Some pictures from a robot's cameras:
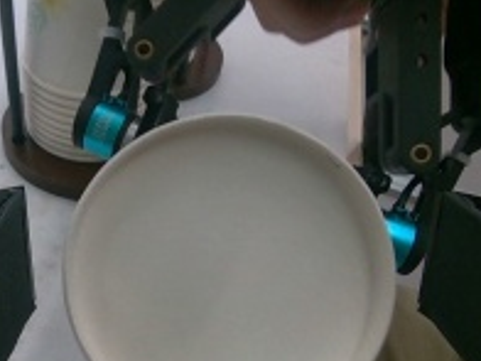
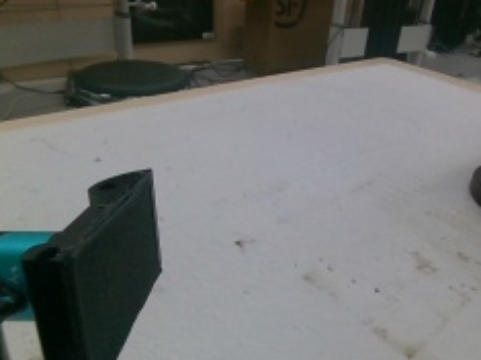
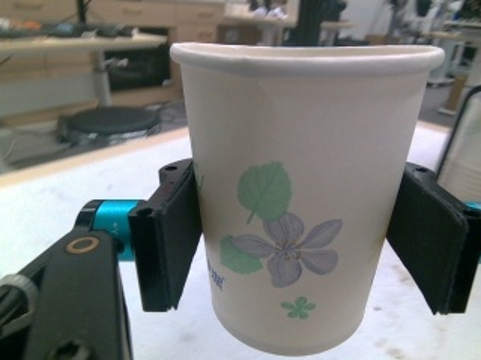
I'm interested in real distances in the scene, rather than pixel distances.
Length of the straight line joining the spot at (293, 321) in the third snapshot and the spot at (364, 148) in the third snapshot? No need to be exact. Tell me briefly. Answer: Somewhere around 5 centimetres.
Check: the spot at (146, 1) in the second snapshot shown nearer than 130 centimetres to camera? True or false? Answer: False.
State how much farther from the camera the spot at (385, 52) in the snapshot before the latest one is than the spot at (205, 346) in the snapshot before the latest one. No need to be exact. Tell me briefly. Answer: Just about 128 centimetres.
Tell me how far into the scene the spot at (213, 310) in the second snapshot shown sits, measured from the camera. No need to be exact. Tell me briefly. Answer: Somewhere near 23 centimetres.
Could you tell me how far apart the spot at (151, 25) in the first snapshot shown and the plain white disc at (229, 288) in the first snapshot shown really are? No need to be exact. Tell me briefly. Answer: 7 centimetres
